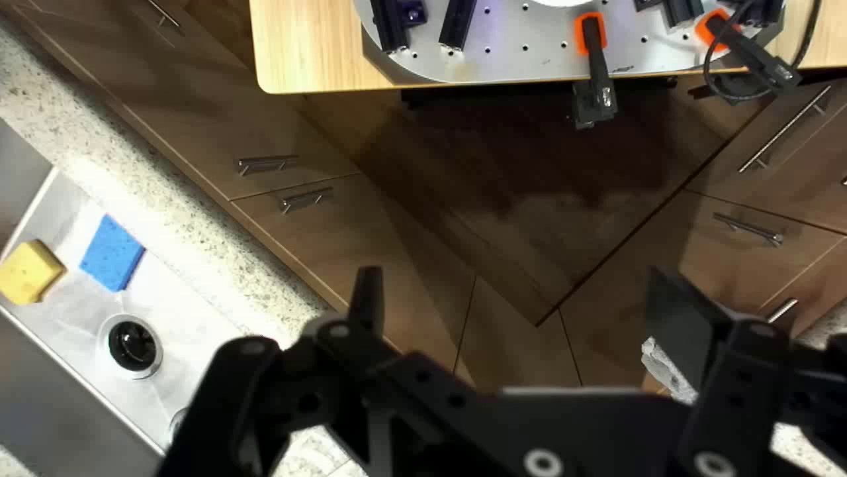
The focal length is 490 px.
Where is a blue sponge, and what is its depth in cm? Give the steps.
Pixel: (113, 254)
Edges: (89, 243), (136, 266)
Span in the image = √((136 − 89)² + (266 − 243)²) = 52 px
Actual span ≈ 8.4 cm
Distance from the camera = focal length × actual span / span in the image = 490 × 8.4 / 52 = 79.2 cm
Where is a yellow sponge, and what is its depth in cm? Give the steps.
Pixel: (30, 267)
Edges: (9, 255), (45, 292)
Span in the image = √((45 − 9)² + (292 − 255)²) = 52 px
Actual span ≈ 8.3 cm
Distance from the camera = focal length × actual span / span in the image = 490 × 8.3 / 52 = 78.2 cm
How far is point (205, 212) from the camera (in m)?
0.558
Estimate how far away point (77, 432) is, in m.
0.767
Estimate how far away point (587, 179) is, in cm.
127.0
